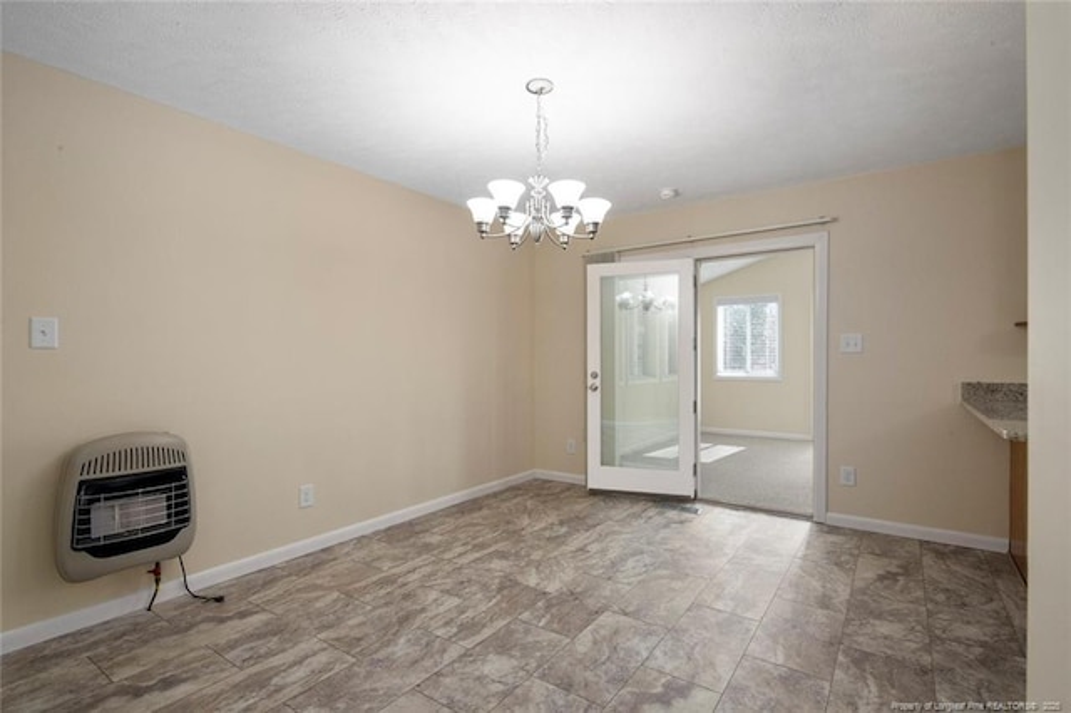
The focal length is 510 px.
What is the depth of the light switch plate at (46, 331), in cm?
212.7
